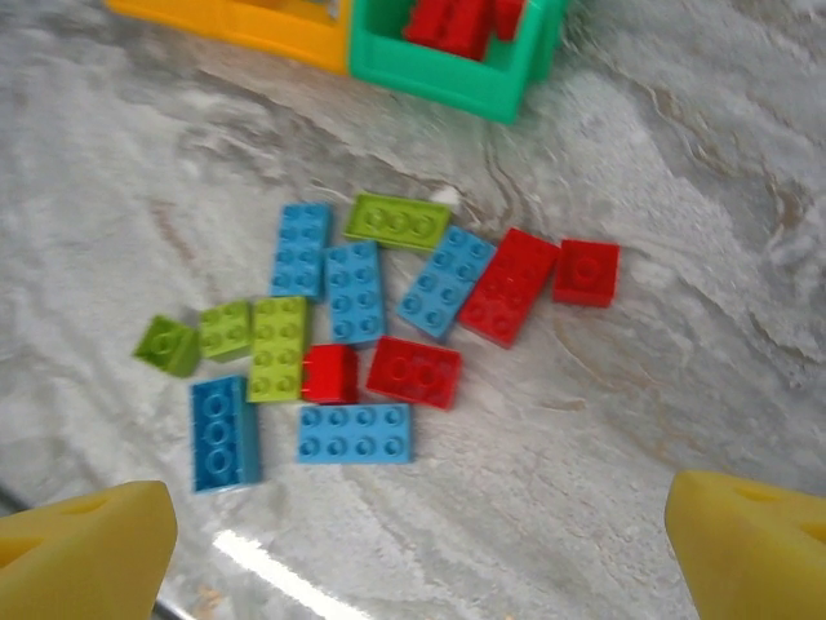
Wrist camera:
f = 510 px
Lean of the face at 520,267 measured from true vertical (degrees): 89°
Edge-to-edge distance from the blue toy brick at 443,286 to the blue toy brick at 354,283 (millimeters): 9 millimetres
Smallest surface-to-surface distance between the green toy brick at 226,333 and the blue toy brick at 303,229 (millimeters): 15 millimetres
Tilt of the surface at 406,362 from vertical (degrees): 84°
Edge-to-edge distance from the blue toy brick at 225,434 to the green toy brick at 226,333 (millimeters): 13 millimetres
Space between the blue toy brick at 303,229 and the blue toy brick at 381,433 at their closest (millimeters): 65 millimetres
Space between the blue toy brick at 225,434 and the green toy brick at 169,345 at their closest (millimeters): 17 millimetres
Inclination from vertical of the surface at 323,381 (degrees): 87°
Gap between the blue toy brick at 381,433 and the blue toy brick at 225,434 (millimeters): 31 millimetres
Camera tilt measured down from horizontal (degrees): 69°
